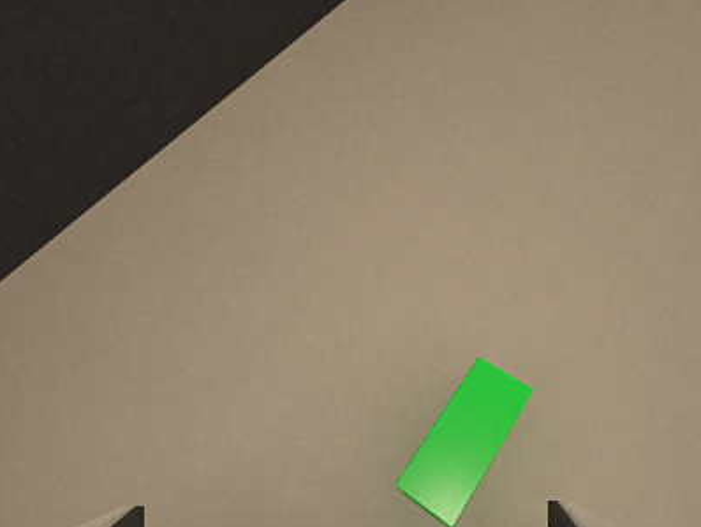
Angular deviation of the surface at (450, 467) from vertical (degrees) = 90
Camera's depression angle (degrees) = 59
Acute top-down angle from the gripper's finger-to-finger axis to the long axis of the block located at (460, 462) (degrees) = 54
